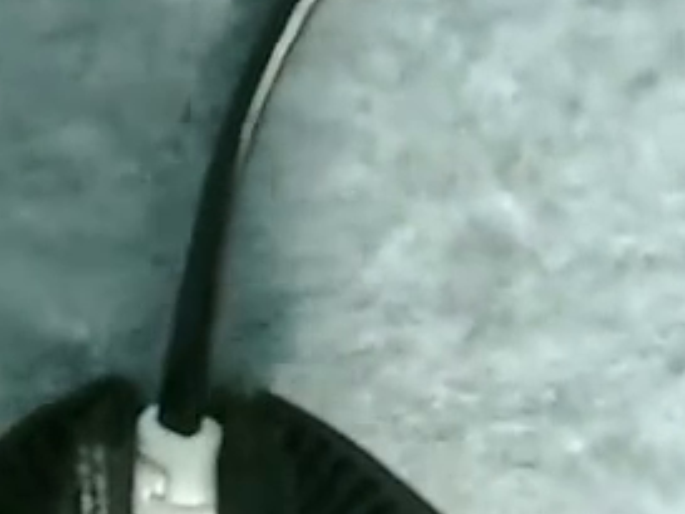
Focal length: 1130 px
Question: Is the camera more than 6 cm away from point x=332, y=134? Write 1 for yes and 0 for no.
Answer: 1

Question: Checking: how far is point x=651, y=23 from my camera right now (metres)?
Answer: The camera is 0.104 m from point x=651, y=23.

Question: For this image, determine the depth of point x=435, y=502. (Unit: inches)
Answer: 5.1 in or so.

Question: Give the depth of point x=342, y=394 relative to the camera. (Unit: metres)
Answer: Roughly 0.122 m from the viewpoint.

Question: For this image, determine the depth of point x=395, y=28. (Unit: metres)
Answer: Its depth is about 0.102 m.

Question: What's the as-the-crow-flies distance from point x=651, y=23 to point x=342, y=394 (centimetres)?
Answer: About 4.9 cm.

